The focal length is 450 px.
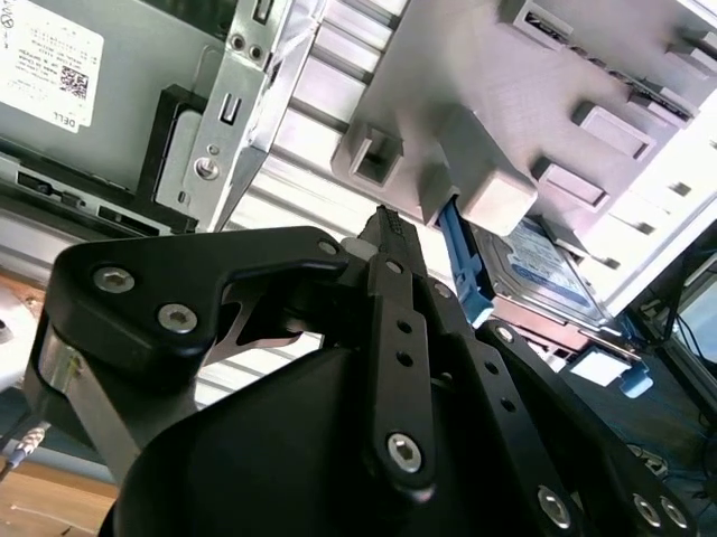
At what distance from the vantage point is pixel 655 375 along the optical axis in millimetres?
1549

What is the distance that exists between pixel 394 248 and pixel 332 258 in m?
0.03

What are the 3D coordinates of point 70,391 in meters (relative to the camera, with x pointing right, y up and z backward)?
(-0.053, -0.023, -0.081)

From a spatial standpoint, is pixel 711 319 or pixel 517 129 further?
pixel 711 319

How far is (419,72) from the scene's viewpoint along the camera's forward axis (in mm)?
307

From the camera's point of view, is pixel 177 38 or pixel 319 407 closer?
pixel 319 407

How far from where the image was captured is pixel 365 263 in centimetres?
13.1

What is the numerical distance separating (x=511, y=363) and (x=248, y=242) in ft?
0.24

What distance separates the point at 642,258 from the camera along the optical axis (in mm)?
389

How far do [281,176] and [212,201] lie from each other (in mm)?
179

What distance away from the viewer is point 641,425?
1.70 m

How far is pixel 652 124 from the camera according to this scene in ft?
1.04

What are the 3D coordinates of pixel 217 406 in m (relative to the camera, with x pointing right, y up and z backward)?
(-0.022, -0.022, -0.069)

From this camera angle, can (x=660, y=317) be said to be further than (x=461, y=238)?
Yes

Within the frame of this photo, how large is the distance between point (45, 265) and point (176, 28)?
0.34 meters

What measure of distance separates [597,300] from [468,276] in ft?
0.33

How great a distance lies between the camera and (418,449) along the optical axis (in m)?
0.07

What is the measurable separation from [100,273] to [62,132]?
142 mm

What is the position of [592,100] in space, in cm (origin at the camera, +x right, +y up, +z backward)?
(16.6, 11.7, -31.1)

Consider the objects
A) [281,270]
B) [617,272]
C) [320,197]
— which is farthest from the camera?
[617,272]

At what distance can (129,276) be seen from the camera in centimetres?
8.0

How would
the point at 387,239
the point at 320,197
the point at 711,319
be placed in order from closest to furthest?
1. the point at 387,239
2. the point at 320,197
3. the point at 711,319

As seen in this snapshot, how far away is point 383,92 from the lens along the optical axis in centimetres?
31.5
